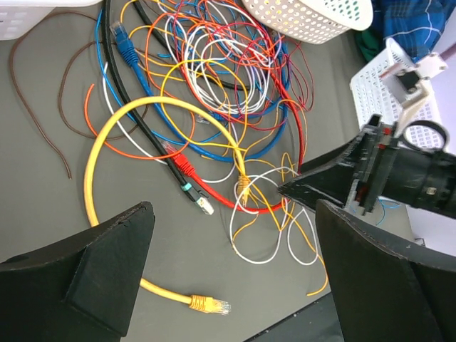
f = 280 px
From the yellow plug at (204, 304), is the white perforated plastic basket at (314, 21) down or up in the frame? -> up
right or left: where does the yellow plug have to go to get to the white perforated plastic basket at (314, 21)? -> right
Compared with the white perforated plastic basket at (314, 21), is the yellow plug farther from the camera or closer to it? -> closer
